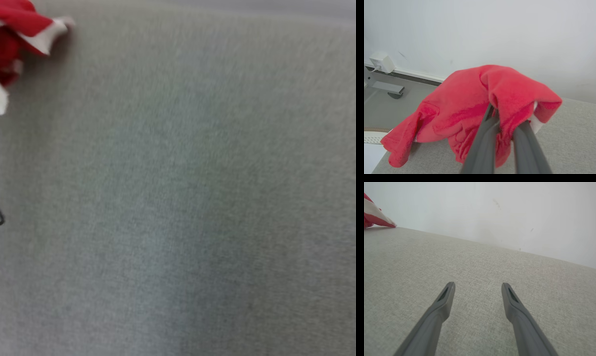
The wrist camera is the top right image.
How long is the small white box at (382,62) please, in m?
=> 0.119 m or so.
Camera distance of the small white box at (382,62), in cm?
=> Roughly 72.4 cm from the viewpoint.
